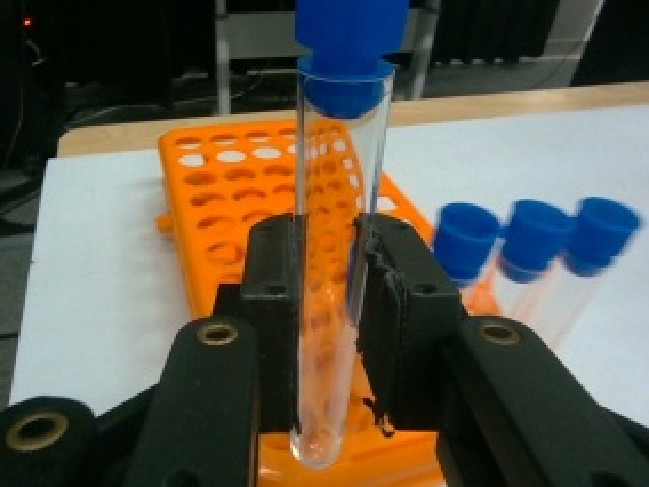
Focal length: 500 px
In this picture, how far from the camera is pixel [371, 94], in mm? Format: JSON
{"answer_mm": 62}
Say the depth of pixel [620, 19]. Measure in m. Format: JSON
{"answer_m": 1.402}
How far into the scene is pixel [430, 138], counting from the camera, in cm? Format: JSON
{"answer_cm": 45.0}
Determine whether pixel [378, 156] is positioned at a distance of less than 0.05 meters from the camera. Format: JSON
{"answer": false}
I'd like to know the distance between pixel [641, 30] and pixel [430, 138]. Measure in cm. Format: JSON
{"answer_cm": 125.4}
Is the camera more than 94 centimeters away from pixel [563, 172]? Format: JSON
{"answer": false}
